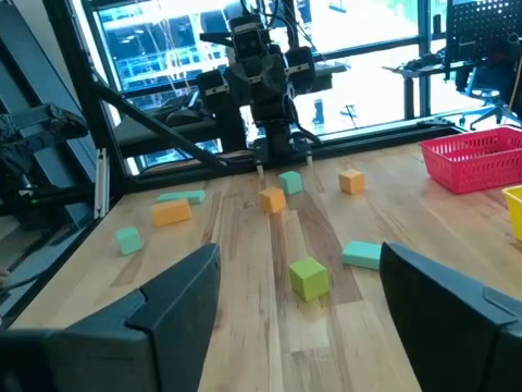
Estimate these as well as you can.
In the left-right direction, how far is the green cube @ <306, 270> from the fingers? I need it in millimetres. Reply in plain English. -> Seen from the wrist camera, the green cube @ <306, 270> is offset from the fingertips by 25 millimetres to the right.
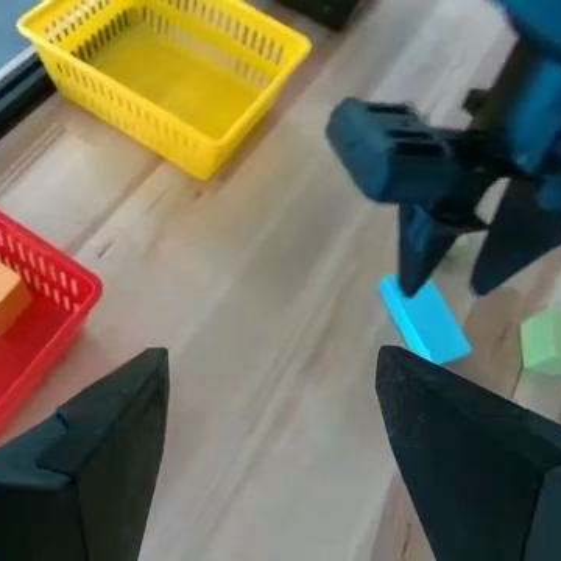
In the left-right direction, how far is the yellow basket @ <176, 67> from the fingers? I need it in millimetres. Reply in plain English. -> Seen from the wrist camera, the yellow basket @ <176, 67> is offset from the fingertips by 54 millimetres to the left.
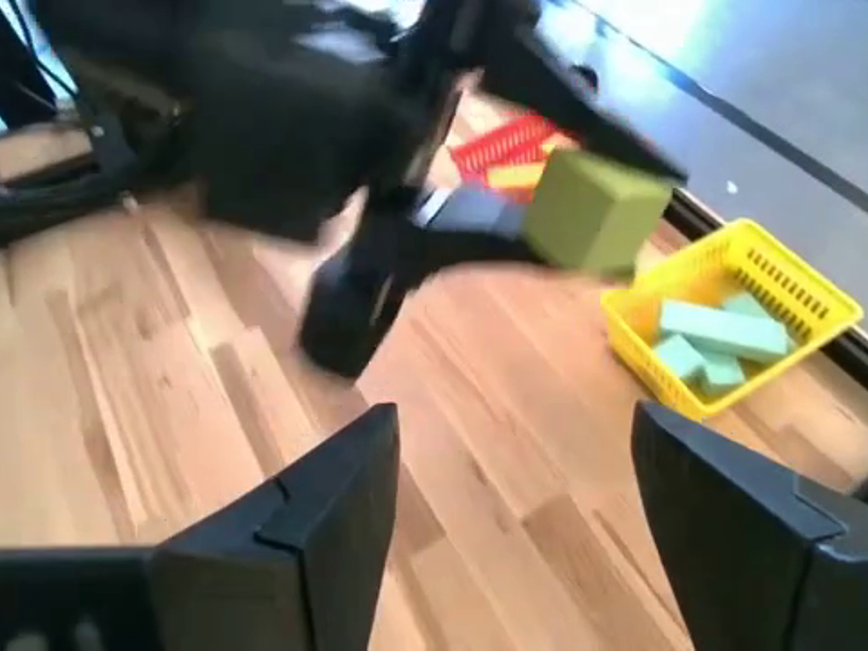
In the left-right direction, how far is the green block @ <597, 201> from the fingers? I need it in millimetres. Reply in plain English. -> Seen from the wrist camera, the green block @ <597, 201> is offset from the fingertips by 35 millimetres to the right.
